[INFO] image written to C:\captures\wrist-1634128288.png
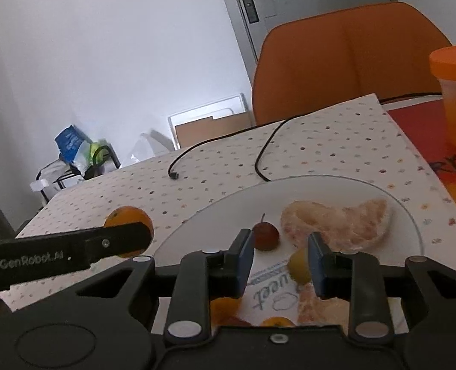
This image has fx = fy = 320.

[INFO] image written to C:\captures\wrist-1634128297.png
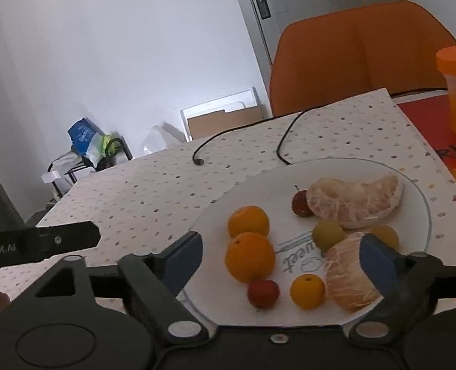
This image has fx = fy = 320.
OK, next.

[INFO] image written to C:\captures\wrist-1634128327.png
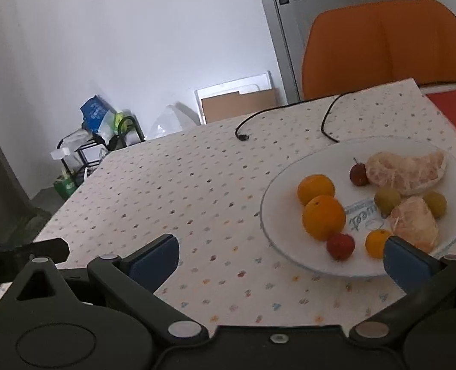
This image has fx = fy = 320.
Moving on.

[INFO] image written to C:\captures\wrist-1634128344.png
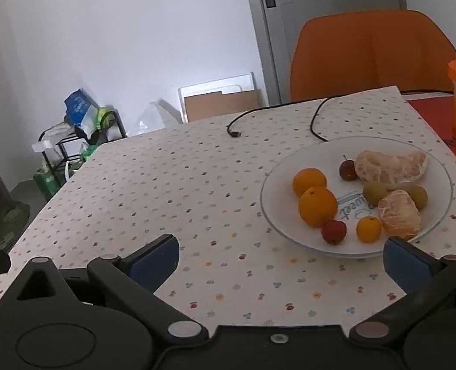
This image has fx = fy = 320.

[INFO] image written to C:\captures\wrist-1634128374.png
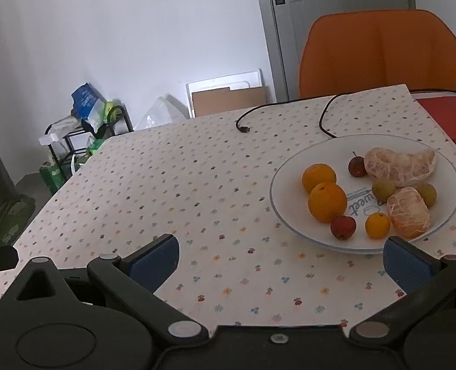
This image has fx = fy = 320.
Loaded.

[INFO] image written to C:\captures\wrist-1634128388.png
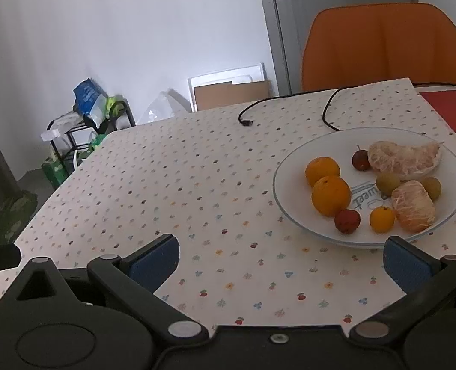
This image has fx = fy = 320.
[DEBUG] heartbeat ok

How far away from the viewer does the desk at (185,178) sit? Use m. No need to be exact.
0.5 m
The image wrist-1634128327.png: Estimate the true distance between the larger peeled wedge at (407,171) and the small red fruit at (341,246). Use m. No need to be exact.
0.1 m
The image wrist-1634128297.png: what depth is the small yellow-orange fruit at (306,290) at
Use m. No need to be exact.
0.2 m
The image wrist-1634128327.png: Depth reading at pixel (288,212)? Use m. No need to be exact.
0.3 m
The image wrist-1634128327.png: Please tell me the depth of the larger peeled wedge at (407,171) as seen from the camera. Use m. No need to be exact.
0.3 m
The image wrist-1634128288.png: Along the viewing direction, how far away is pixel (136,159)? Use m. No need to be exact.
1.8 m
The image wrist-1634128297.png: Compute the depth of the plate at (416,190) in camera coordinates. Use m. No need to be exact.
0.2 m
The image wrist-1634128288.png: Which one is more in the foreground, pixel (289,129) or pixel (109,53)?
pixel (289,129)
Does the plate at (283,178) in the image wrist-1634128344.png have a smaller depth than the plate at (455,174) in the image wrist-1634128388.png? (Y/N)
N
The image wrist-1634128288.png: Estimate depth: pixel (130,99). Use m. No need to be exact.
1.8 m
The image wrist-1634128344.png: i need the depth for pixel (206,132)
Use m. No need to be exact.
0.6 m
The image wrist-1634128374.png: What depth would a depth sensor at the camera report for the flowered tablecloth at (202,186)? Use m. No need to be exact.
0.5 m
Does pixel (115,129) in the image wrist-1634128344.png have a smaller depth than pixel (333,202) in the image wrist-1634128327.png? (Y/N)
N
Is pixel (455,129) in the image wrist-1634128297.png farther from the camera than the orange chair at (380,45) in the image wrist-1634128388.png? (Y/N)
N
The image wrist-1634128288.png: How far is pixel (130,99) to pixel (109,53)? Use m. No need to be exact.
0.3 m
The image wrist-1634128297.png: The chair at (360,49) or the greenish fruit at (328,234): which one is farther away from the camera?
the chair
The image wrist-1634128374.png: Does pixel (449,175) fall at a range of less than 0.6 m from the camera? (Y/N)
Y
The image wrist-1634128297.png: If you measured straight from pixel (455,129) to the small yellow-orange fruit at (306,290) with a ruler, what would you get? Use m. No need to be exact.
0.3 m
